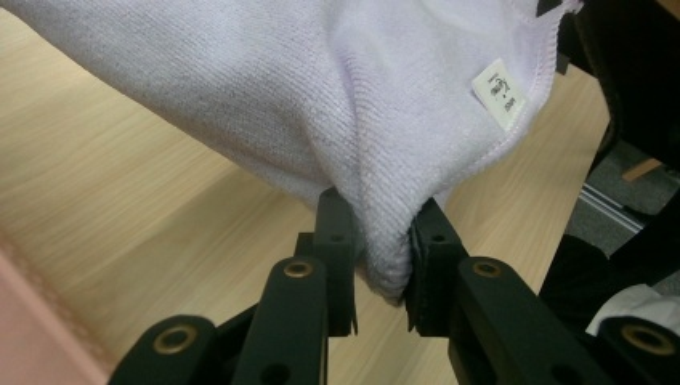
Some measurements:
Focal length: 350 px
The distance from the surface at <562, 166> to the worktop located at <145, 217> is 41 cm.
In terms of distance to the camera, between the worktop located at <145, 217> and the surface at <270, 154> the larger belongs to the worktop located at <145, 217>.
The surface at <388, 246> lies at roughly 9 cm from the camera.
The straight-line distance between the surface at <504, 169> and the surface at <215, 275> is 29 cm.
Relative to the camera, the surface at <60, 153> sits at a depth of 28 cm.
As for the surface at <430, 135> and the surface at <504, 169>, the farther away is the surface at <504, 169>.
